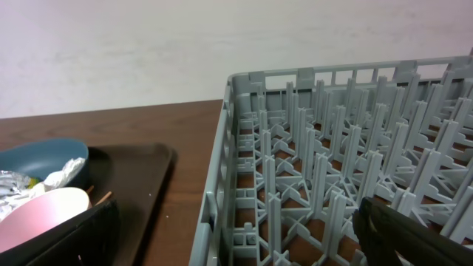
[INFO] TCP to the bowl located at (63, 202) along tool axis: 114 mm.
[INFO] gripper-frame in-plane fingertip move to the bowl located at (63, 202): Left: 172 mm, down: 92 mm.
